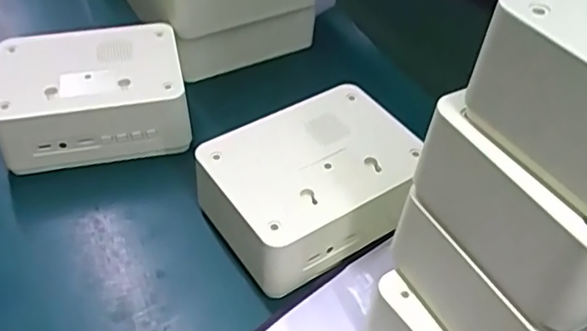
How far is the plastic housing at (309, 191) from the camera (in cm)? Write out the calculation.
Endpoints: (227, 243), (411, 131)
True size ≈ 15.2 cm
Apparent size = sqrt((411 - 227)^2 + (243 - 131)^2) = 215 px
Focal length ≈ 610 px
Distance = focal length * true size / apparent size = 610 * 15.2 / 215 = 43.1 cm
